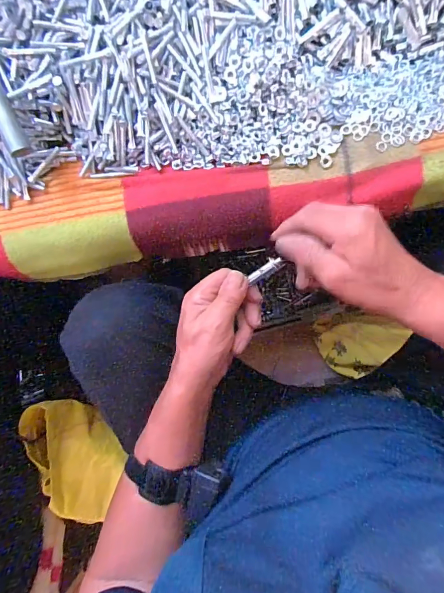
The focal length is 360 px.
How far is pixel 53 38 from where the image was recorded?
1.350 feet

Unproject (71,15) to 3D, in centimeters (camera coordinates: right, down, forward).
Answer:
(-17.7, -33.2, 42.3)

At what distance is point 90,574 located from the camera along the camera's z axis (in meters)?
0.361

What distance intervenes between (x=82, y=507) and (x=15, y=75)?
634 mm

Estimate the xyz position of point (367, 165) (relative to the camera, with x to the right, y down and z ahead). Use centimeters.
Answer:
(17.1, -15.4, 42.1)

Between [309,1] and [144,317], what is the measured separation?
0.442 meters

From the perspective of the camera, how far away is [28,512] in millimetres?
587

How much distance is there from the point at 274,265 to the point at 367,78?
10.04 inches

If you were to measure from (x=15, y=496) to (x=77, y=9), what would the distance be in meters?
0.680

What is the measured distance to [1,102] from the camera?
39.7 cm

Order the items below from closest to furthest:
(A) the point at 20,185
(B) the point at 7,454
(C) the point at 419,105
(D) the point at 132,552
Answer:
(D) the point at 132,552 < (C) the point at 419,105 < (A) the point at 20,185 < (B) the point at 7,454

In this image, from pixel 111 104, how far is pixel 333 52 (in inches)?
10.43

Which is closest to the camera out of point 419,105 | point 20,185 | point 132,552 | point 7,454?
point 132,552

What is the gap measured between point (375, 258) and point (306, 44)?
290 mm

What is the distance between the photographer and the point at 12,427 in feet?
1.779

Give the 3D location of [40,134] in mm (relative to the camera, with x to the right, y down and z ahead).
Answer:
(-231, -206, 455)

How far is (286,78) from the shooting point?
1.332ft

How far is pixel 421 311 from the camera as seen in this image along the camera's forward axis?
0.973 ft

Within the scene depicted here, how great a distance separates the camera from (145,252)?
48.9 cm

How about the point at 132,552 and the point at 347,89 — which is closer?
the point at 132,552

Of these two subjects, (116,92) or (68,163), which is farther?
(68,163)

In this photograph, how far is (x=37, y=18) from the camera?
406mm

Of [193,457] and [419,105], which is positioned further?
[419,105]
